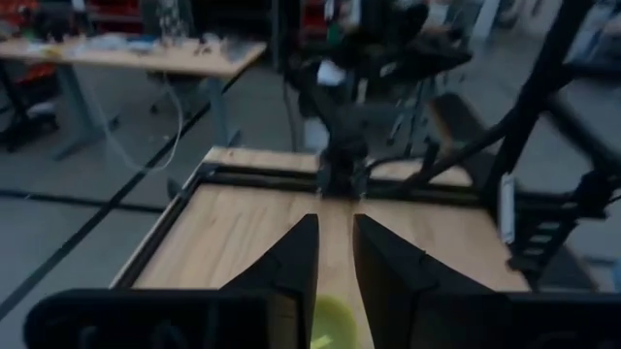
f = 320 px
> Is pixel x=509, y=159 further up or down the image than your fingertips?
up
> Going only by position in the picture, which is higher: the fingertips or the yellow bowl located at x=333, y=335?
the fingertips
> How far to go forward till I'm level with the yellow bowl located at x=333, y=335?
25.7 cm
